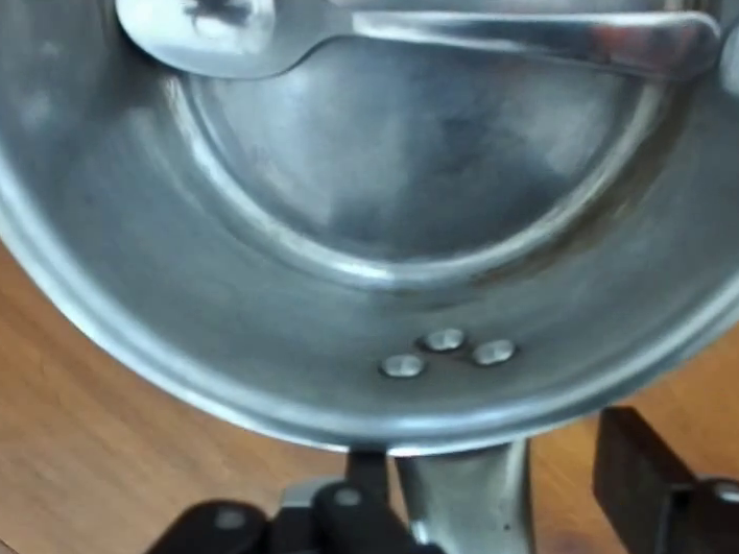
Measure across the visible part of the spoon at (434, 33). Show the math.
Physical span ≈ 13.5 cm
Edge pixels: (125, 32), (720, 35)
Apparent span = √((720 − 125)² + (35 − 32)²) = 595 px
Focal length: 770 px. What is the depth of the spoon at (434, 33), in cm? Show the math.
Depth = focal length × physical span / apparent span = 770 × 13.5 / 595 = 17.5 cm
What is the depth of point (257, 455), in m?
0.246
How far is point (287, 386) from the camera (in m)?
0.155
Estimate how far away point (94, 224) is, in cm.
15.6
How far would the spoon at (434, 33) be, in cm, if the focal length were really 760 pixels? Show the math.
Depth = focal length × physical span / apparent span = 760 × 13.5 / 595 = 17.2 cm
